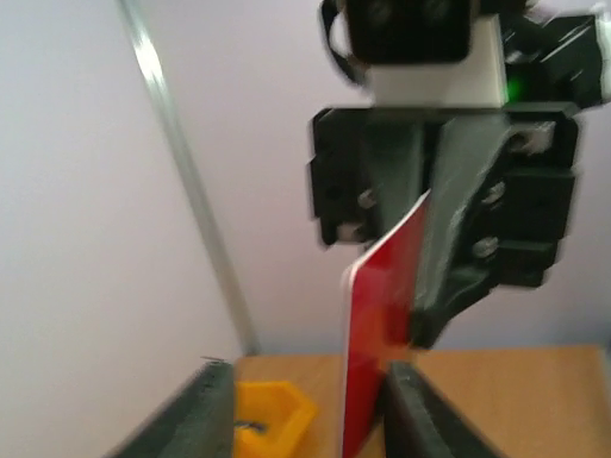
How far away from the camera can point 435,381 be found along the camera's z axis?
765mm

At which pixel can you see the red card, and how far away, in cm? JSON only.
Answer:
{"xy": [380, 346], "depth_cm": 9.5}

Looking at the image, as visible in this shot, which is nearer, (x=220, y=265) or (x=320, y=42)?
(x=320, y=42)

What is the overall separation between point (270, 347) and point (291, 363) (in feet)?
0.369

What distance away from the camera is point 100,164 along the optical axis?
80.0cm

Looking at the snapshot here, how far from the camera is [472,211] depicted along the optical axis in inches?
5.50

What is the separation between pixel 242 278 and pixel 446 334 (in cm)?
44.0

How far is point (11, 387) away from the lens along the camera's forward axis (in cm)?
62.3

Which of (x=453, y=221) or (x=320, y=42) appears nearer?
(x=453, y=221)

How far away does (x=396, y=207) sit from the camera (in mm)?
140

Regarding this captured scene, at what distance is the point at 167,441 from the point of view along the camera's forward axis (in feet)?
0.208

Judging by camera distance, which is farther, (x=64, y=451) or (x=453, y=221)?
(x=64, y=451)

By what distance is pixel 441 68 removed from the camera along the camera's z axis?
166 mm

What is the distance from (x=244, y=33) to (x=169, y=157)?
290 millimetres

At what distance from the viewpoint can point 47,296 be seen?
2.241 ft

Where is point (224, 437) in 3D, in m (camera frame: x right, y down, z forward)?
(-0.016, 0.040, 0.090)

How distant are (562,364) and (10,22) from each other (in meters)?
0.986

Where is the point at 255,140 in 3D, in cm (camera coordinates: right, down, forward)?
(-9.7, -17.1, 90.4)
